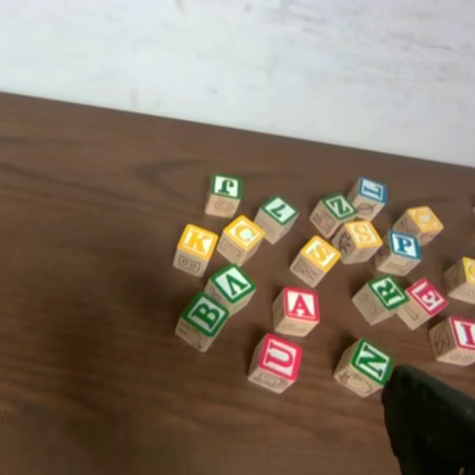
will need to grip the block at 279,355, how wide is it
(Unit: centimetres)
3.5 cm
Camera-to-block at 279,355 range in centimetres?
32.7 cm
